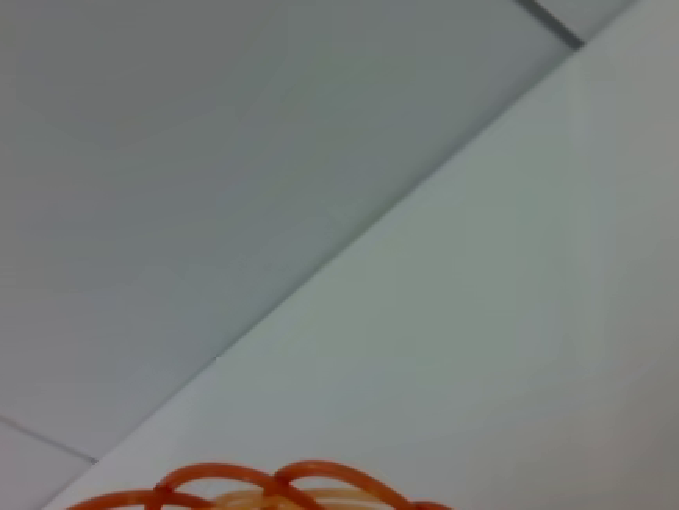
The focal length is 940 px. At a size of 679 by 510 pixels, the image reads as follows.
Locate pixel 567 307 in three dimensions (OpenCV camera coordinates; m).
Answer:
(0.075, 0.017, 0.313)

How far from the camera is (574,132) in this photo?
36.2cm

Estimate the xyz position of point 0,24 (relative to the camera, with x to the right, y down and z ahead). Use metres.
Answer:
(-0.138, -0.094, 0.386)

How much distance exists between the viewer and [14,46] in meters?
0.393

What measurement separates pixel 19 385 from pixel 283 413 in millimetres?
198

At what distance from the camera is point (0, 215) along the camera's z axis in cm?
46.2

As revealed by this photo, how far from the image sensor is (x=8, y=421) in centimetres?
58.7

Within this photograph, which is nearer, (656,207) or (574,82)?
(656,207)

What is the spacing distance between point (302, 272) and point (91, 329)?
0.419 feet

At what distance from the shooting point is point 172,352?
0.529m

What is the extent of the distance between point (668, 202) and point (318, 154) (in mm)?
173

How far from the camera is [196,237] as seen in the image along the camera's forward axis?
0.466 metres

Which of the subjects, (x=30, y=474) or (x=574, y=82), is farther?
(x=30, y=474)

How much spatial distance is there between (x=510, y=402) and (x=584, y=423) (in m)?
0.036

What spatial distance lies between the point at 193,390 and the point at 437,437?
25.0cm

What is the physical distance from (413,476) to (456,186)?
0.457ft

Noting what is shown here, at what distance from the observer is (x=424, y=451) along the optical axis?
33.7cm

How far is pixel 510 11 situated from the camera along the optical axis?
0.374m

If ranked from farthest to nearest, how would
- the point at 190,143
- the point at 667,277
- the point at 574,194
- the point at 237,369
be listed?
the point at 237,369
the point at 190,143
the point at 574,194
the point at 667,277

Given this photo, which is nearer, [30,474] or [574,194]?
[574,194]

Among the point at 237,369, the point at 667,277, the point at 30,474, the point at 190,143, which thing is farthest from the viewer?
the point at 30,474

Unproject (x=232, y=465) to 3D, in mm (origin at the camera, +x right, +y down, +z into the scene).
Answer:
(-51, 100, 451)

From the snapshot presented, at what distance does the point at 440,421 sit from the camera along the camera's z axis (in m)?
0.338
